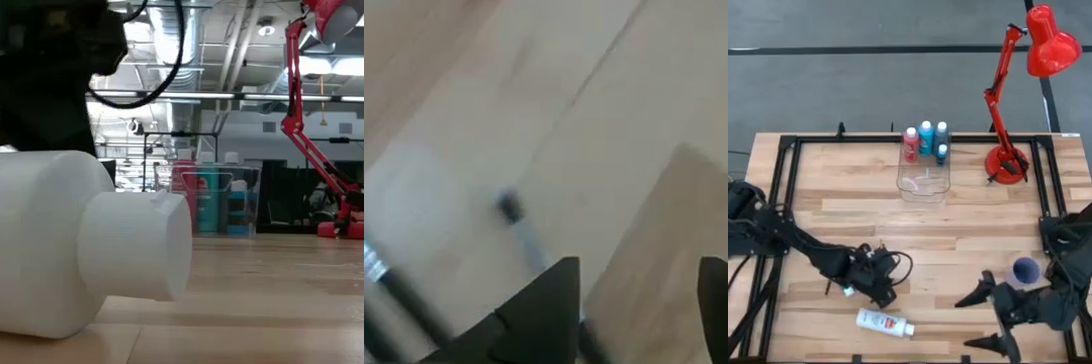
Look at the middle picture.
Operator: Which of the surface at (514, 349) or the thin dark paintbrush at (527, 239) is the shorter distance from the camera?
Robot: surface at (514, 349)
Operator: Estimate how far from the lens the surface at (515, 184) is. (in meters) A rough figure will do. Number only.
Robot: 0.16
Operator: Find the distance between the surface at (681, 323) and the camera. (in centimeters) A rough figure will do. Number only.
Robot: 15
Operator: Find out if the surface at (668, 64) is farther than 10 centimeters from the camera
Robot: yes
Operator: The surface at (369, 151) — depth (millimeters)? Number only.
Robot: 163
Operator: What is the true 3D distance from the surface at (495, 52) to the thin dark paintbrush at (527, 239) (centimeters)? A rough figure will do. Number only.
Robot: 7
